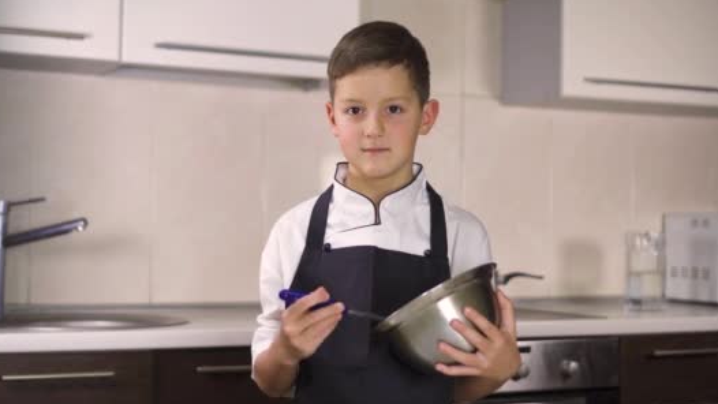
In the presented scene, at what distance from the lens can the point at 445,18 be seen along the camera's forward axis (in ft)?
9.85

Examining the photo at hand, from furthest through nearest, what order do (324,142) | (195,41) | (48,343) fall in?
(324,142), (195,41), (48,343)

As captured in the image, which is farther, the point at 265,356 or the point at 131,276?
the point at 131,276

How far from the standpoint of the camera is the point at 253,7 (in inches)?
95.1

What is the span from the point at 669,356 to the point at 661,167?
89 cm

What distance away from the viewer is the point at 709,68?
9.76 feet

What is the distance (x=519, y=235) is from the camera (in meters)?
3.10

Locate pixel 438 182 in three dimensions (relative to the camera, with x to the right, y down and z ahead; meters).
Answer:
(0.22, -0.05, 2.98)

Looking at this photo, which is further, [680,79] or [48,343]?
[680,79]

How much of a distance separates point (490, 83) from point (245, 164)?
763 millimetres

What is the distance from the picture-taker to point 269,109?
9.12ft

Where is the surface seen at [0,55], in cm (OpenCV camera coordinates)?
(-76, -31, 232)

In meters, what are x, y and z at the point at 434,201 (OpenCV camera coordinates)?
(0.12, 0.00, 1.67)

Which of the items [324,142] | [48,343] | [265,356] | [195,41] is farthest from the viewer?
[324,142]

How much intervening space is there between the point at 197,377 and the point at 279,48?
0.76m

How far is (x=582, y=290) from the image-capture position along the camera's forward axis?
3.19m

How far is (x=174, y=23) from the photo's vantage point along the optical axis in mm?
2342

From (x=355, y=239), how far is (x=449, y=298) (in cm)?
30

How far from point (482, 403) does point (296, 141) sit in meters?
0.87

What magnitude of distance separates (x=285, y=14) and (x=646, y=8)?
103 centimetres

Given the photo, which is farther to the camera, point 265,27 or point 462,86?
point 462,86

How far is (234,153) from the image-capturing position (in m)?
2.74

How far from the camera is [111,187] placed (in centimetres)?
262
